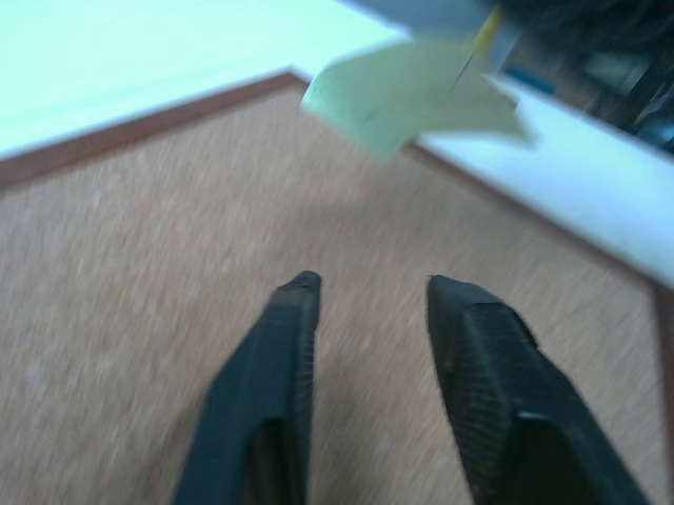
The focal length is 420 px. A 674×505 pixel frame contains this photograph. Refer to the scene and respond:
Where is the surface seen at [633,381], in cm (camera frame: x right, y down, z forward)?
(13.0, 5.3, 17.8)

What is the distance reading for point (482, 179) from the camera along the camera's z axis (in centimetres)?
27.2

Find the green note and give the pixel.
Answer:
(411, 94)

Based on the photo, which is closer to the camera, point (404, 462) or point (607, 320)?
point (404, 462)

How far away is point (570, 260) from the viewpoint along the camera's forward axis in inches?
9.26

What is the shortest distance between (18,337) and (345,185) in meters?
0.154

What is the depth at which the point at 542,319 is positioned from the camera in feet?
0.628

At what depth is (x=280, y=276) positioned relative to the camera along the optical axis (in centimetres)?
16.3

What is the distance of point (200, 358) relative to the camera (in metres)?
0.131

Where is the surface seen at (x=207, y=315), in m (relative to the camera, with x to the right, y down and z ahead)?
(-0.044, 0.019, 0.142)

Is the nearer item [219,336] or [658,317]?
[219,336]

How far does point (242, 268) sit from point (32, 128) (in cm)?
13.4

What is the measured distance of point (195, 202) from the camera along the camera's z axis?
0.584ft

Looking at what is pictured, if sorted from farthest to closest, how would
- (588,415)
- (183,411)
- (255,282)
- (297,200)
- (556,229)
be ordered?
(556,229), (297,200), (255,282), (183,411), (588,415)

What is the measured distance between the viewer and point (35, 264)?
136 mm

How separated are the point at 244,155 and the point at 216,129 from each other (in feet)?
0.082

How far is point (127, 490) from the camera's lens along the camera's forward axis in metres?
0.102
